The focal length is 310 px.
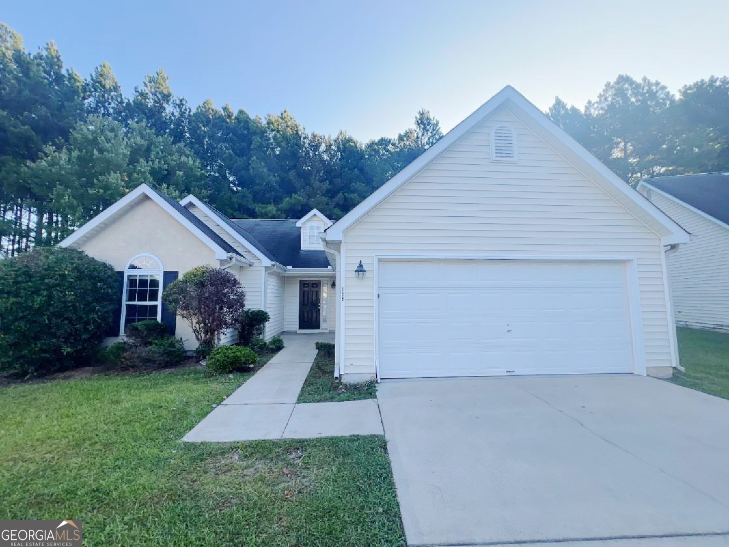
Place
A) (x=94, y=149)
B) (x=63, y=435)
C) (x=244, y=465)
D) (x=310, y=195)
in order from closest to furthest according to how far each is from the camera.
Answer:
(x=244, y=465) < (x=63, y=435) < (x=94, y=149) < (x=310, y=195)

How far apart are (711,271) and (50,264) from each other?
2206 centimetres

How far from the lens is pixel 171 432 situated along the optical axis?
13.6 ft

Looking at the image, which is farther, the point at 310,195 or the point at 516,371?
the point at 310,195

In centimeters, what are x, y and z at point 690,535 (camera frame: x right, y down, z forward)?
(243, 195, 232)

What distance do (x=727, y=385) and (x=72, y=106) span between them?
32.4 m

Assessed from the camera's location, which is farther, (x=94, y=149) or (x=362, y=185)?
(x=362, y=185)

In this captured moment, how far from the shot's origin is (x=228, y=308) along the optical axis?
8242 mm

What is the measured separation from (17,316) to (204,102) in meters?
30.2

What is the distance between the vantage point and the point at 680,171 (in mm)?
25562

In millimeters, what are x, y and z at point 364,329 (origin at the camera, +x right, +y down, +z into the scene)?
(-7, 1152, 6352)

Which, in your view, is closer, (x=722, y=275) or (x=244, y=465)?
(x=244, y=465)

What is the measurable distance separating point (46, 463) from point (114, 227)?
759 centimetres

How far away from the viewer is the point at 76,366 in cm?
794

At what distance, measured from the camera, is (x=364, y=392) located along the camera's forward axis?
5.77 m

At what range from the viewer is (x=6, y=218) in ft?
59.7

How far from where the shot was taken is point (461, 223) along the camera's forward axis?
6.68 m

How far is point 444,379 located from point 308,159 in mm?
26826

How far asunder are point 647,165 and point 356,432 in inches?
1426

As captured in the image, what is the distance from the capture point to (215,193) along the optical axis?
27.1 meters

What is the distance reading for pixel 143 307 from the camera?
8875mm

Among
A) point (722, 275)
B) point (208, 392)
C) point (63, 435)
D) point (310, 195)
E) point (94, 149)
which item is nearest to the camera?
point (63, 435)

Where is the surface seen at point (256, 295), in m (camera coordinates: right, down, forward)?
(-3.83, 0.80, 11.06)
